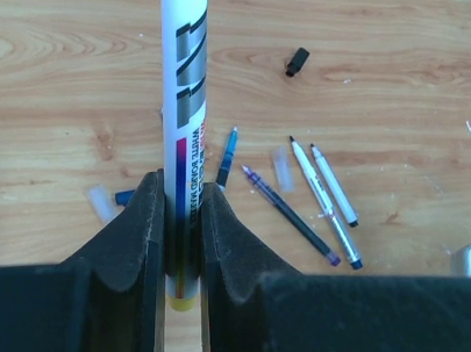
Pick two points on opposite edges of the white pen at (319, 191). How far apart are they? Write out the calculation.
Physical span ~ 13.5 cm
Endpoints: (290, 136), (359, 268)
Apparent span = sqrt((359 - 290)**2 + (268 - 136)**2) = 149 px
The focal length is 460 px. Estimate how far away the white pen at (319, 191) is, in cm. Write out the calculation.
Depth = focal length * physical span / apparent span = 460 * 13.5 / 149 = 41.7 cm
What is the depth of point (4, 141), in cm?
37.9
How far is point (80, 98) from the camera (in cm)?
40.8
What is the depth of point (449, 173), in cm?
47.4
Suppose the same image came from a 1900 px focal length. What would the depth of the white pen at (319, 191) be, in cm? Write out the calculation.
Depth = focal length * physical span / apparent span = 1900 * 13.5 / 149 = 172.1 cm
